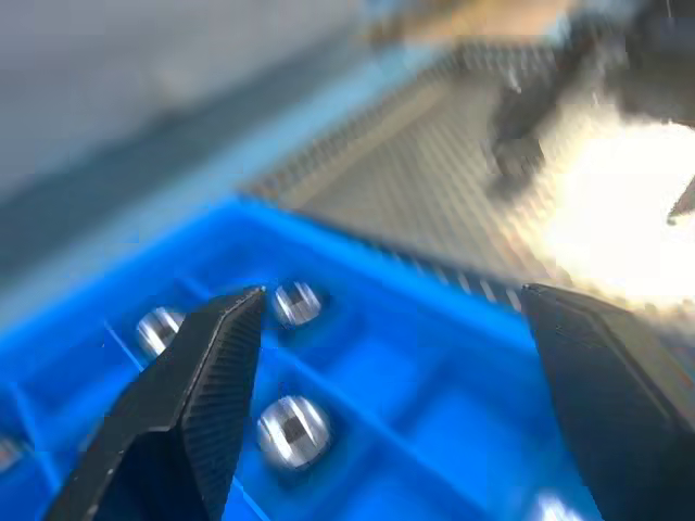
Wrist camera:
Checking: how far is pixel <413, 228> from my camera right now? 324mm or so.
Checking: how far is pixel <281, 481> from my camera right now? 171mm or so.
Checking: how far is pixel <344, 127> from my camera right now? 426mm or so.
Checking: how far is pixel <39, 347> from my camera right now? 226mm or so.
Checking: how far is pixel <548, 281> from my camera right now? 259mm or so.
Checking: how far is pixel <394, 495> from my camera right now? 167mm or so.
